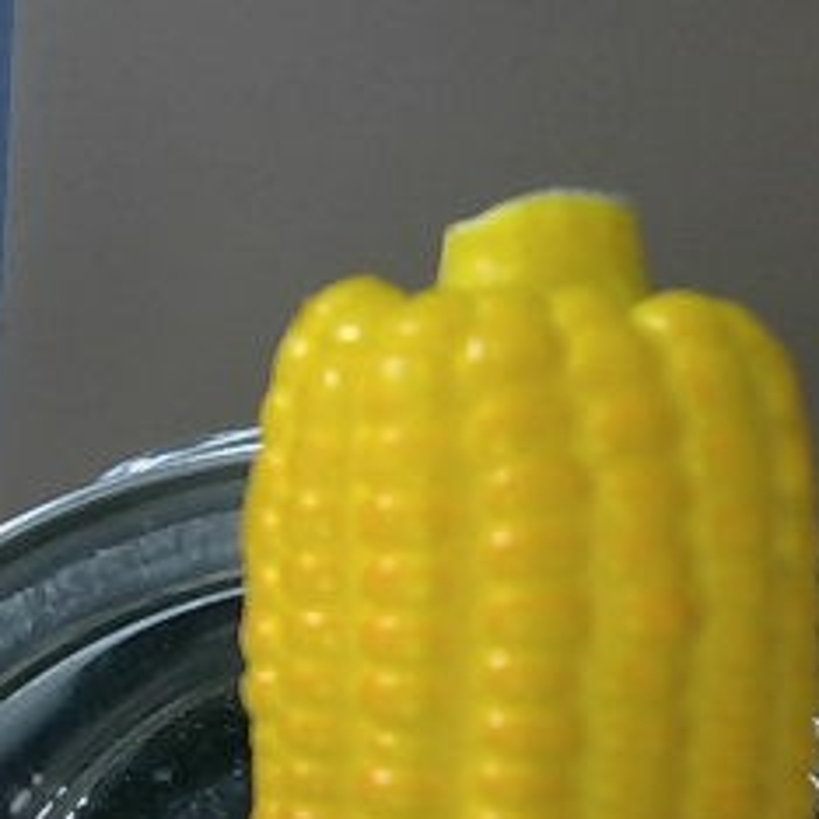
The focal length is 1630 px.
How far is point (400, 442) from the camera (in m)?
0.13
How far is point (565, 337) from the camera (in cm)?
12.8
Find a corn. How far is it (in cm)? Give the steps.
Position in the image: (537, 523)
Endpoints: (257, 796), (810, 796)
Span in the image = 810 - 257 = 553 px
True span: about 4.6 cm
Distance from the camera = focal length * true span / span in the image = 1630 * 4.6 / 553 = 13.6 cm
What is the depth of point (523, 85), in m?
0.37
